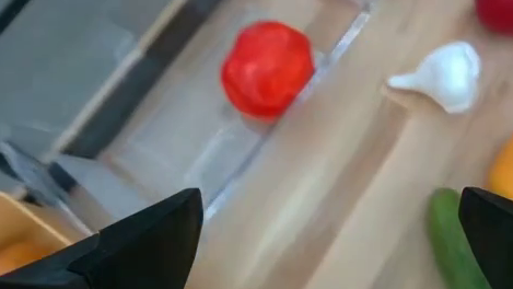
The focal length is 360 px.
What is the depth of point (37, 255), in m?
0.277
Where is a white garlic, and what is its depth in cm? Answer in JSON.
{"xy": [444, 77], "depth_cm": 27.7}
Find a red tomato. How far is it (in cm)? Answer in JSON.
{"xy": [267, 66], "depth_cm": 27.2}
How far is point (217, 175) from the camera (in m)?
0.318
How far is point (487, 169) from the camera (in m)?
0.302
